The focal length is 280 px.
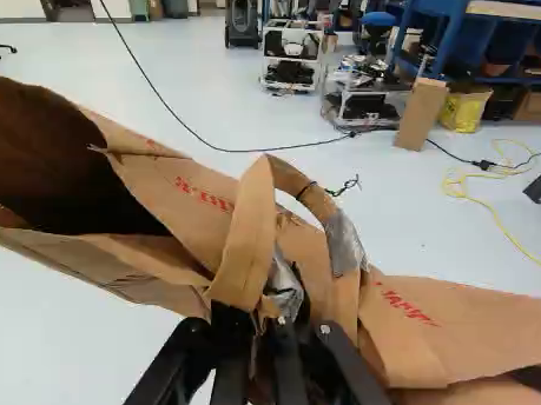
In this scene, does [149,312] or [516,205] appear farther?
[516,205]

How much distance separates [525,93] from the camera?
255.5cm

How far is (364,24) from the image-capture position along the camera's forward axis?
2.68 m

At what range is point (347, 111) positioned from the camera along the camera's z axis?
2.29 m

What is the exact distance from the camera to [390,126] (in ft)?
7.72

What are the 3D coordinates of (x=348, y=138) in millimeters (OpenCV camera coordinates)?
(591, -490, 2186)

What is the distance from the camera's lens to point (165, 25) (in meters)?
5.22

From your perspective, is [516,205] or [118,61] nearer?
[516,205]

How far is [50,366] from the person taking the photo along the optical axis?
857 millimetres

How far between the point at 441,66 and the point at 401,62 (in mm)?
481

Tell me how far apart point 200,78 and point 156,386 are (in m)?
3.41

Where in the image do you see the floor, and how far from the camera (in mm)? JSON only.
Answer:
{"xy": [13, 347], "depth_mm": 888}

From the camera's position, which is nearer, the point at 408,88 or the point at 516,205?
the point at 516,205

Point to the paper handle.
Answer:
(250, 231)

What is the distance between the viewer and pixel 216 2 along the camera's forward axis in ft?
20.28

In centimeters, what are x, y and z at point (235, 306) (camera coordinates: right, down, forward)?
(-1.6, 4.6, 12.2)

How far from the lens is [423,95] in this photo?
194.7cm

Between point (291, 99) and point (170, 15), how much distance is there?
15.614 feet

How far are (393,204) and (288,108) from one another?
4.535ft
